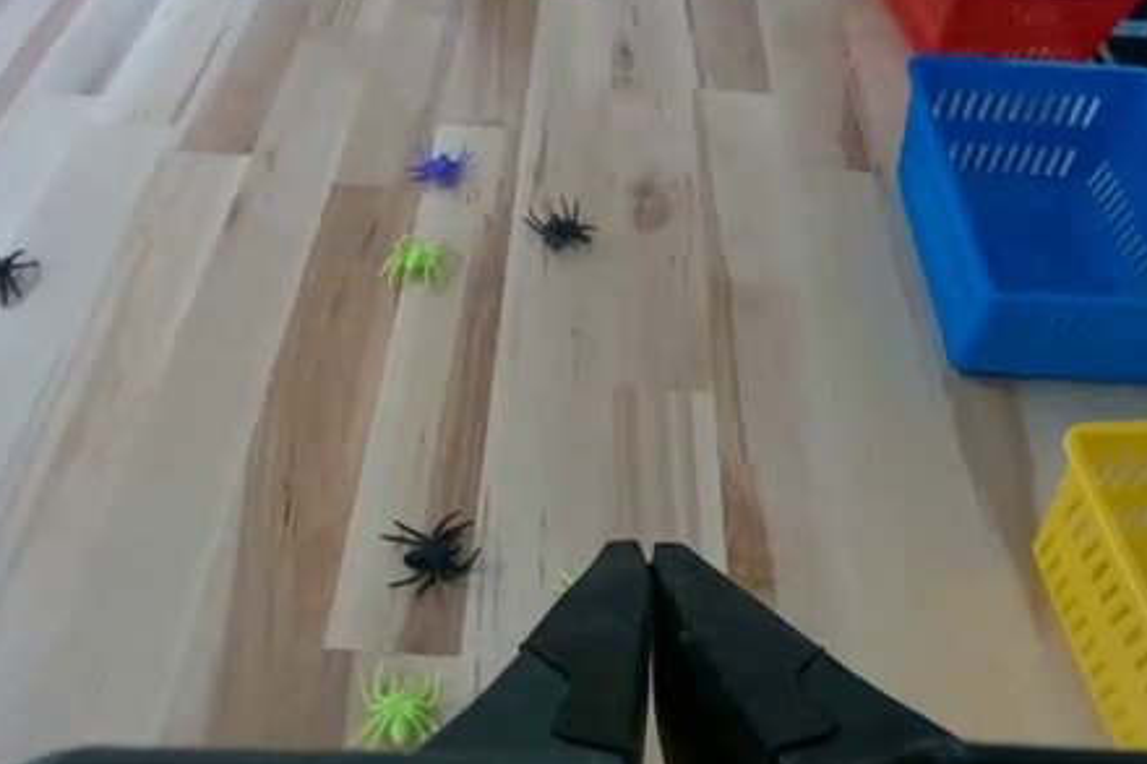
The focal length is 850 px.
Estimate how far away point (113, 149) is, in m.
0.416
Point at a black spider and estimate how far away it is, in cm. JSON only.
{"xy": [434, 561], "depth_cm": 29.2}
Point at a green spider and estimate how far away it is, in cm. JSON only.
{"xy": [400, 702], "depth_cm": 26.4}
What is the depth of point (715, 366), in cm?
34.6
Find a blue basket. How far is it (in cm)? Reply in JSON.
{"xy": [1106, 275], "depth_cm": 38.0}
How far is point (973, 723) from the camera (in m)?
0.265
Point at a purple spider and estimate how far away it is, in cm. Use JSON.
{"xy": [441, 168], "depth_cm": 41.5}
